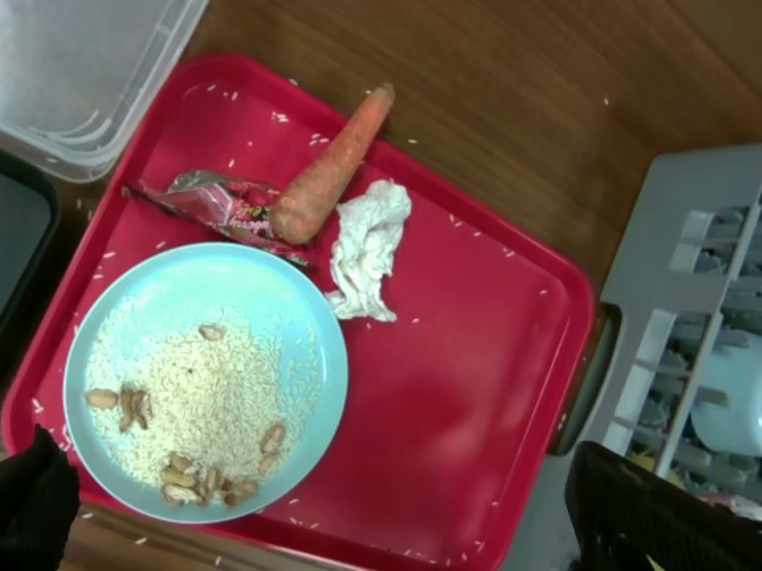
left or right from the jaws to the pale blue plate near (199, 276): left
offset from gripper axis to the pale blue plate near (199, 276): left by 8.1 cm, down by 7.2 cm
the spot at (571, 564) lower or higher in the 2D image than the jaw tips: lower
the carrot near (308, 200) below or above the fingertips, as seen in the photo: above
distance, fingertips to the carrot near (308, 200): 25.7 cm
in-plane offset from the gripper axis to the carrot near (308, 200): left by 0.8 cm, down by 2.5 cm
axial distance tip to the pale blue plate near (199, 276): 23.8 cm
